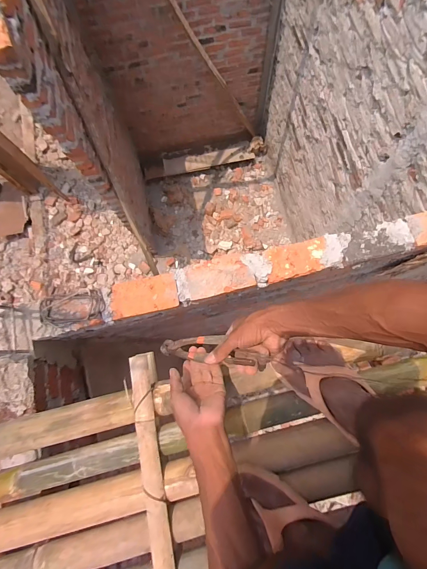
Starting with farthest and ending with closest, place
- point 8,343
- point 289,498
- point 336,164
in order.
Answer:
point 336,164 → point 8,343 → point 289,498

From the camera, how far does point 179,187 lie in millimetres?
2810

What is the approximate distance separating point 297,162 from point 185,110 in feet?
3.52

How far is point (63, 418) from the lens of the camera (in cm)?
58.2

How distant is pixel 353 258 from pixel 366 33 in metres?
1.12

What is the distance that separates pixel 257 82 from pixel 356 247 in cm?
218.9

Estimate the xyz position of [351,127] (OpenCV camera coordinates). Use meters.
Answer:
(0.679, -0.773, 1.407)

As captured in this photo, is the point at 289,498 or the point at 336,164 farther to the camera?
the point at 336,164

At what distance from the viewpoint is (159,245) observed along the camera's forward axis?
9.004 ft

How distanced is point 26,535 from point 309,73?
7.173 ft

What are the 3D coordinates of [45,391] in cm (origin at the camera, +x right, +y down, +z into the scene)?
(-38.0, 24.2, 69.5)

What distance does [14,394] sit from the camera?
650 mm

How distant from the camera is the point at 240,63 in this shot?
212.7 centimetres

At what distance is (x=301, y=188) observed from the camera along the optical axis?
220.4 cm

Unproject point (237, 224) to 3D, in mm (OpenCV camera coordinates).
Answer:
(226, -565, 2715)

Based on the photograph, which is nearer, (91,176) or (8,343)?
(8,343)

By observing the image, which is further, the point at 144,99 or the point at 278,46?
the point at 144,99

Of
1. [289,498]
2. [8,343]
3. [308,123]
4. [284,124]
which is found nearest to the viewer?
[289,498]

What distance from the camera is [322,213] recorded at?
2.00 m

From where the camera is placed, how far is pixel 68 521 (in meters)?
0.53

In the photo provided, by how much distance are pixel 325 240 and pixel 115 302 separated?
0.52 meters

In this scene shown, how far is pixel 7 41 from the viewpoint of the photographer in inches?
33.59

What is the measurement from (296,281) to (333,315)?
1.447ft
